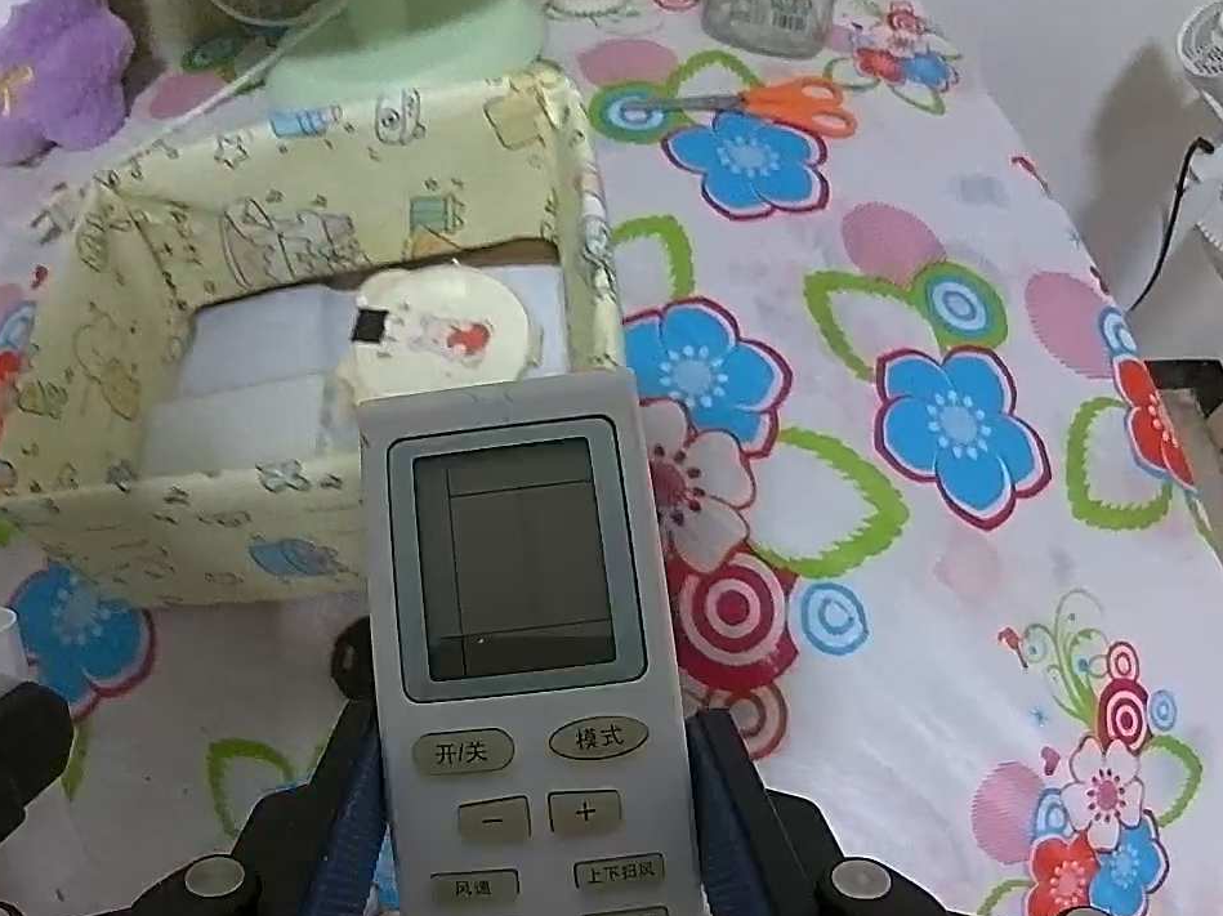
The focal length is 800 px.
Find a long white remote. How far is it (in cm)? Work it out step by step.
Pixel: (532, 734)
Opposite edges: (387, 781), (684, 746)
Apparent size = √((684 - 387)² + (781 - 746)²) = 299 px
Physical size ≈ 4.2 cm
Depth = focal length · physical size / apparent size = 800 · 4.2 / 299 = 11.2 cm
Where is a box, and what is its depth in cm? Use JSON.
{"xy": [482, 164], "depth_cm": 27.7}
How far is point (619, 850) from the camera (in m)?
0.103
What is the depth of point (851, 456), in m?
0.289
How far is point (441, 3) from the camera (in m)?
0.405
